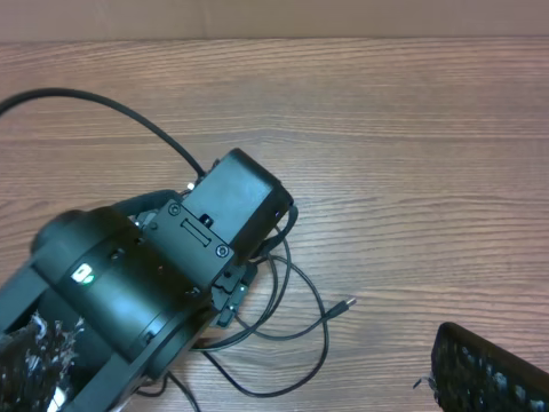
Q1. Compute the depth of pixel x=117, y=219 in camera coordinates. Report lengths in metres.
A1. 0.177 meters

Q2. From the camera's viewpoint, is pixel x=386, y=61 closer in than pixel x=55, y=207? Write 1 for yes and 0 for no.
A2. 0

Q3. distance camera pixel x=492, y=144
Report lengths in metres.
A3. 0.538 meters

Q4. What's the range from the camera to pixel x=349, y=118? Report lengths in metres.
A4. 0.538 meters

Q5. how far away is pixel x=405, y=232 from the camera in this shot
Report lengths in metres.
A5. 0.501 meters

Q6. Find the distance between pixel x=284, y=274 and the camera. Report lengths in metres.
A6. 0.480 meters

